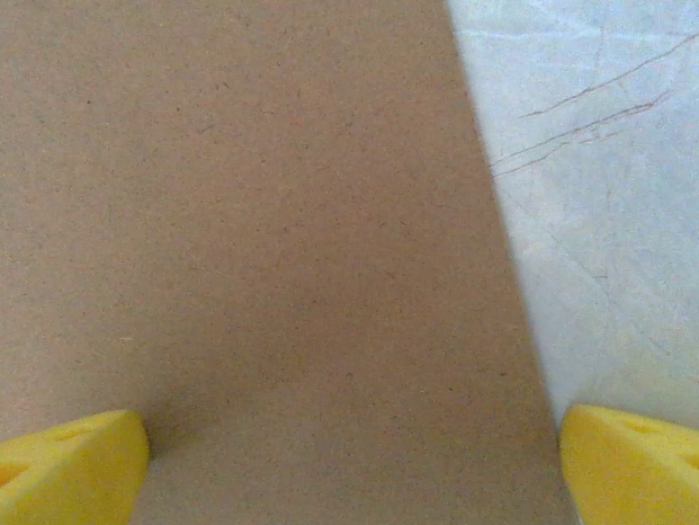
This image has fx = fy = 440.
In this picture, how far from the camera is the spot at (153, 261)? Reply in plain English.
That's 0.094 m.

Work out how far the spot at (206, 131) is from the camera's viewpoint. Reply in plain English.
0.091 m, roughly.

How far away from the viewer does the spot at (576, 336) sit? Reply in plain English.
Maybe 0.085 m.

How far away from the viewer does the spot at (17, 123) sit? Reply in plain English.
It's about 0.090 m away.

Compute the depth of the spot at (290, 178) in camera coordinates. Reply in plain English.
The depth is 0.091 m.

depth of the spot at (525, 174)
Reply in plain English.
It's 0.084 m away.

